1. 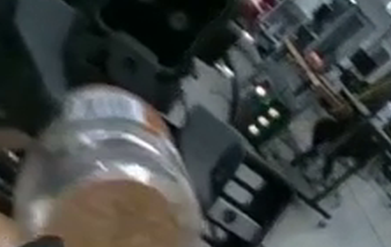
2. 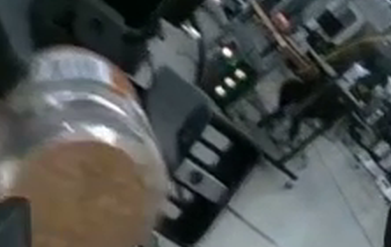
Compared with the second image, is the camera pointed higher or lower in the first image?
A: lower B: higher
B
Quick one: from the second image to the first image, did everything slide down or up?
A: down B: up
A
